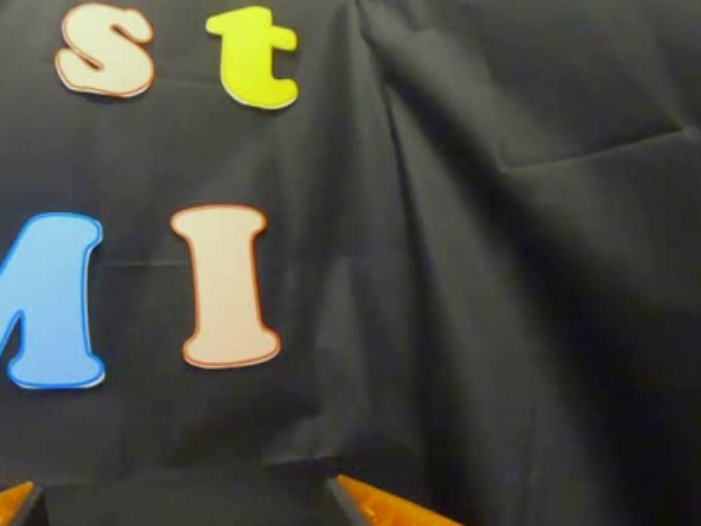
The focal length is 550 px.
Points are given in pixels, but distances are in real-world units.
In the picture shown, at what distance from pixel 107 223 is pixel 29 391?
30.1 centimetres

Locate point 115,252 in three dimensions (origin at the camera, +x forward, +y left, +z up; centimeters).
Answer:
(72.1, 33.6, 1.8)

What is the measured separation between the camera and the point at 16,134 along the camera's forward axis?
0.669 meters

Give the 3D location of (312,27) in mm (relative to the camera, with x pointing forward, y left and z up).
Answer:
(1045, 50, 559)

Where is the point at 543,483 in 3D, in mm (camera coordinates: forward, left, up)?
(739, -322, -368)

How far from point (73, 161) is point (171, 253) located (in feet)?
0.724

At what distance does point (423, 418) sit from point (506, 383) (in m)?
0.170

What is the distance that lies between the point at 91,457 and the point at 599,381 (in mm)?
731

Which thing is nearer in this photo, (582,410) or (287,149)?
(582,410)

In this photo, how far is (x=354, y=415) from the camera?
0.874 meters

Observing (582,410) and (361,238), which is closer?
(582,410)

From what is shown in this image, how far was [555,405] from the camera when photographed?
759 millimetres

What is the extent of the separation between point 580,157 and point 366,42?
22.93 inches

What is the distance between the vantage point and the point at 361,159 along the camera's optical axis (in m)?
0.997

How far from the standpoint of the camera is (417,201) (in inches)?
38.35

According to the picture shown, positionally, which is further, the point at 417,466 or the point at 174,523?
the point at 417,466

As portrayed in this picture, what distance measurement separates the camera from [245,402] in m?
0.782

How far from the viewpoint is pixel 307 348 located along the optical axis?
861 mm

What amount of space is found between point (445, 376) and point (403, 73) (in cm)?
65.0

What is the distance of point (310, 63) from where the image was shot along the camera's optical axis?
1.011 metres

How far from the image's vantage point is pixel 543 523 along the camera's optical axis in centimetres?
71.8
